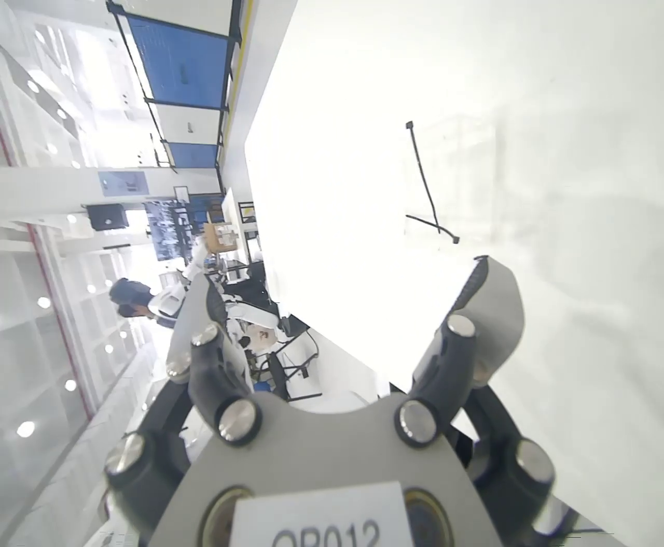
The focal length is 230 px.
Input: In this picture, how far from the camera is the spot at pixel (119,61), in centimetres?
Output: 316.0 centimetres.
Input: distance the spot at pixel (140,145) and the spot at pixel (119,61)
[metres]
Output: 1.205 metres.
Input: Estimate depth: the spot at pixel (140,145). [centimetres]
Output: 398.7 centimetres.
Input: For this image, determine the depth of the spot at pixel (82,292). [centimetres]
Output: 402.1 centimetres.
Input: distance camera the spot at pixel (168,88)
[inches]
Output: 109.1 inches.
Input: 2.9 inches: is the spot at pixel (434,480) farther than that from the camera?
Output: No.
